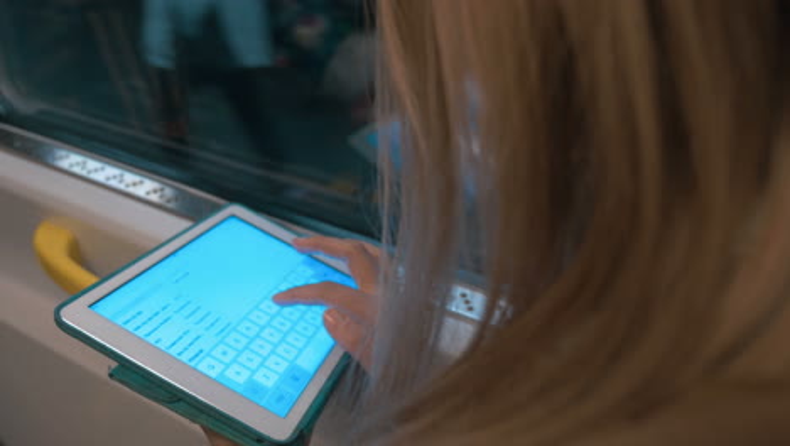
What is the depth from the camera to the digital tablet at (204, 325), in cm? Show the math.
Opposite edges: (59, 306), (301, 445)
True span across the line of sight ≈ 33.8 cm
Apparent span = √((301 − 59)² + (445 − 306)²) = 279 px
Focal length ≈ 500 px
Distance from the camera = focal length × true span / apparent span = 500 × 33.8 / 279 = 60.6 cm
